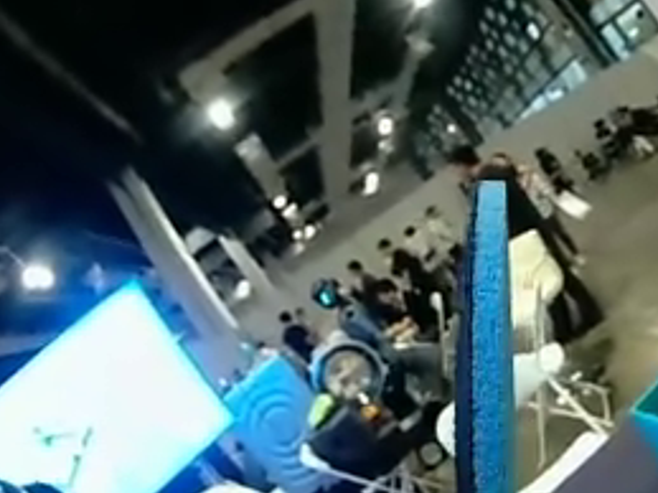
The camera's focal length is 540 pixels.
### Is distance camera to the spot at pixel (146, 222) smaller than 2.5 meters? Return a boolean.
False

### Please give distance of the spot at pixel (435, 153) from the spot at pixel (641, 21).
3.31 meters.

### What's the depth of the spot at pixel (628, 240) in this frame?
4.56 meters.

